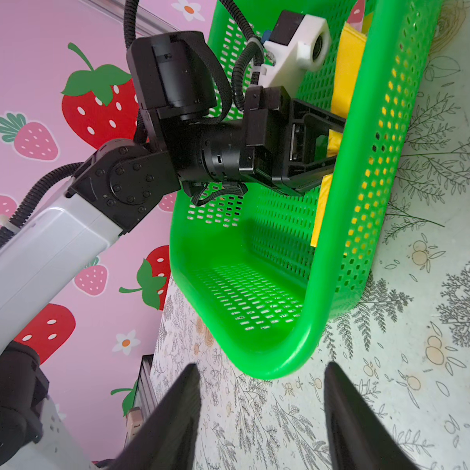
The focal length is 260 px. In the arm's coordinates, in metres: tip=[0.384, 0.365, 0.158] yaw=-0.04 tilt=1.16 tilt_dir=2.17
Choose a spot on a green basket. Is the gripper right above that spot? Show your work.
Green basket: at (264, 288)
Spot straight below the gripper: (429, 357)
Gap right in the picture ≈ -0.133 m
Gap up in the picture ≈ 0.057 m
Picture right, in the arm's axes = (cos(yaw), sin(yaw)) = (cos(-0.04), sin(-0.04)) = (0.999, -0.040)
Picture up, in the arm's axes = (-sin(yaw), cos(yaw)) = (0.040, 0.999)
Move = gap right × picture right + gap up × picture up = -0.133 × (0.999, -0.040) + 0.057 × (0.040, 0.999) = (-0.131, 0.062) m
New position = tip + move = (0.384, 0.365) + (-0.131, 0.062) = (0.253, 0.427) m
Distance to move = √((-0.131)² + 0.062²) = 0.145 m
Lined up (within 0.02 m)? 0.145 ≥ 0.02, so no
